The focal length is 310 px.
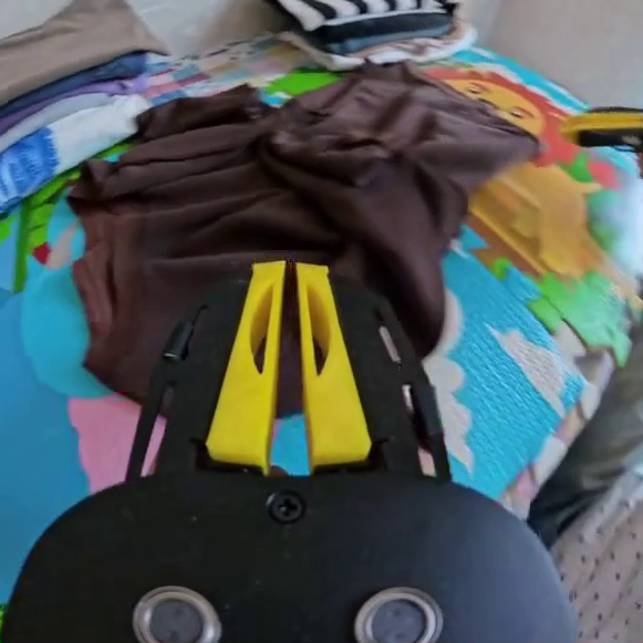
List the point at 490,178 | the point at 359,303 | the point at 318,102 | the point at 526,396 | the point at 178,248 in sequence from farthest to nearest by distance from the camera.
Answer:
the point at 318,102 → the point at 490,178 → the point at 178,248 → the point at 526,396 → the point at 359,303

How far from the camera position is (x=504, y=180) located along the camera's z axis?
37.3 cm

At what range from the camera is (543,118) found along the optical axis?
1.522 ft

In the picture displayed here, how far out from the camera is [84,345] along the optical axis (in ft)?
0.831

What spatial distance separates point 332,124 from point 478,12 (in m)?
1.516

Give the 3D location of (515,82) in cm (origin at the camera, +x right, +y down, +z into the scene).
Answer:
(50.9, -56.0, 54.0)

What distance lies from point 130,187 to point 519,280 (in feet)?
1.526

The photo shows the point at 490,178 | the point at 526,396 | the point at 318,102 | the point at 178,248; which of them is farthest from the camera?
the point at 318,102

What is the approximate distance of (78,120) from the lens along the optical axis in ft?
1.035

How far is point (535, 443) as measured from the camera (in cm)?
24.0

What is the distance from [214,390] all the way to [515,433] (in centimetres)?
27.3

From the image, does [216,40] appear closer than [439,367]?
No

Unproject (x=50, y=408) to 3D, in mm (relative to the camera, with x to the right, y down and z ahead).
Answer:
(-250, 97, 222)

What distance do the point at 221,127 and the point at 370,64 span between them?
39.7 centimetres

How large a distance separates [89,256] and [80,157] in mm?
225

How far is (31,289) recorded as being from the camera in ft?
0.892

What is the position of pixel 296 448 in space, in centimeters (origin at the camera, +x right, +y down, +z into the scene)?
(-1.8, 9.7, 22.8)

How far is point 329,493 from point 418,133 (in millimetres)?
481

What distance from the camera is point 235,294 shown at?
10.0 centimetres

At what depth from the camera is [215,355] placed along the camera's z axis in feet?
0.271

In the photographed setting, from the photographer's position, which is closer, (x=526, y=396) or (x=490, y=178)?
(x=526, y=396)

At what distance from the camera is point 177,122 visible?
375 mm

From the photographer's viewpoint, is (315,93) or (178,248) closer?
(178,248)
